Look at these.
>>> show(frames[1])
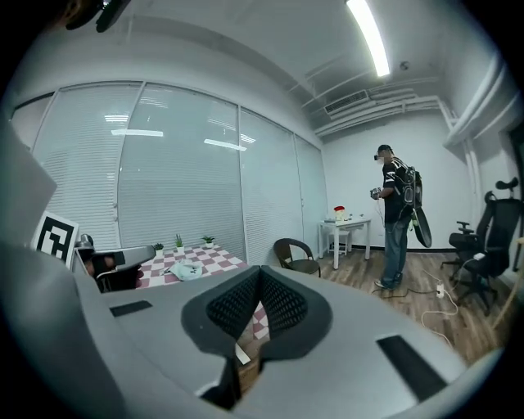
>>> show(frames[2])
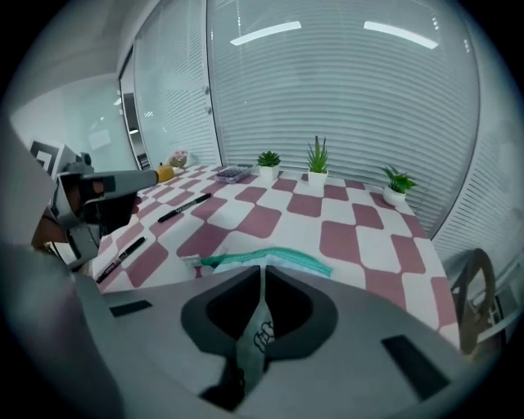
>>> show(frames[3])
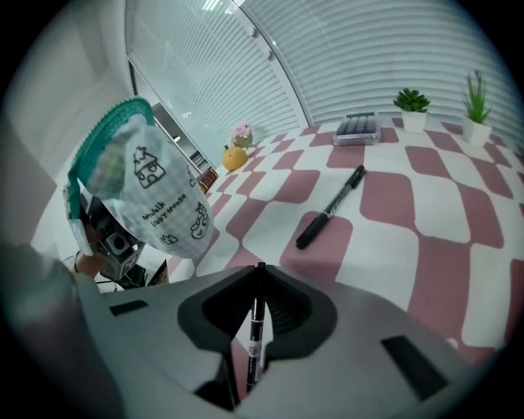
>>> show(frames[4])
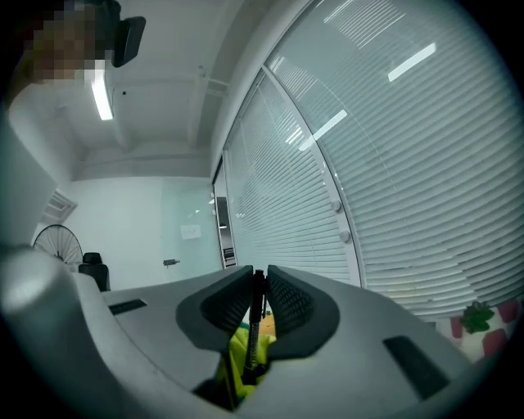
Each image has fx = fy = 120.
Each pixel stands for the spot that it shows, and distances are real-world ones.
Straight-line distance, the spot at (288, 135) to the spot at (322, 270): 0.61 m.
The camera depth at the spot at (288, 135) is 0.55 m.
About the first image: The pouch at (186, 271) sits 0.43 m from the camera.
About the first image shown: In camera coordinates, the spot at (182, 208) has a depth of 0.89 m.
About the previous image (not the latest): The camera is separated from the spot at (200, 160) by 2.00 m.
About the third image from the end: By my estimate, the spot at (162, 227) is 0.22 m from the camera.
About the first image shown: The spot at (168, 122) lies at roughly 0.79 m from the camera.
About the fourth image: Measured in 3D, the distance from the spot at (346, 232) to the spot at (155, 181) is 2.42 m.
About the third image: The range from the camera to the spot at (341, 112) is 0.29 m.
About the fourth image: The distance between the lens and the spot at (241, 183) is 1.05 m.
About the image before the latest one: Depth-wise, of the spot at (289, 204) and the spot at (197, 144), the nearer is the spot at (289, 204).
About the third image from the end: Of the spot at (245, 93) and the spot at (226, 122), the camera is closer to the spot at (245, 93).
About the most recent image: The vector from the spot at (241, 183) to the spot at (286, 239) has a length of 0.65 m.
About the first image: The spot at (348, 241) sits 2.20 m from the camera.
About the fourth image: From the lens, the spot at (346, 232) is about 0.32 m away.
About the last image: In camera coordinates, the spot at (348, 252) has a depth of 0.32 m.
